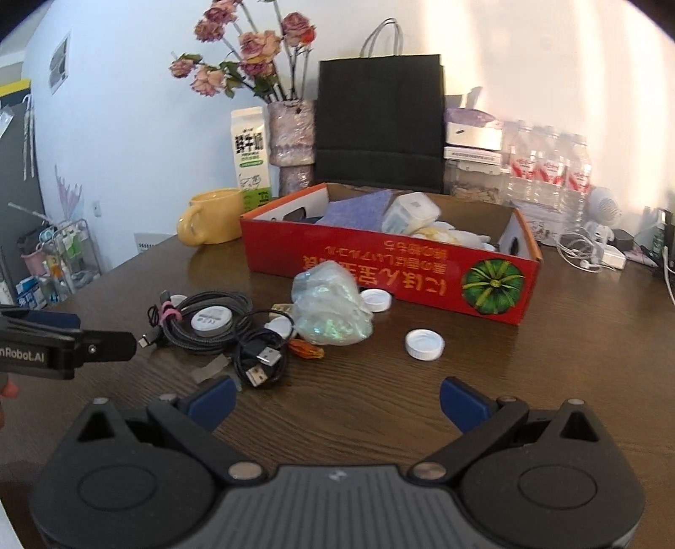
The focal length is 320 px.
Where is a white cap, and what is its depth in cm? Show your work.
Pixel: (422, 343)
Edge pixels: (405, 341), (443, 348)
Apparent span = √((443 - 405)² + (348 - 341)²) = 39 px
Real span ≈ 3.2 cm
Depth = focal length × real span / apparent span = 320 × 3.2 / 39 = 26.3 cm
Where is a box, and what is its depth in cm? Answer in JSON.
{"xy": [439, 275], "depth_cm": 28.6}
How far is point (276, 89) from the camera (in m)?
0.549
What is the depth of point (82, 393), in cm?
20.3
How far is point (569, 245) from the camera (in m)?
0.464
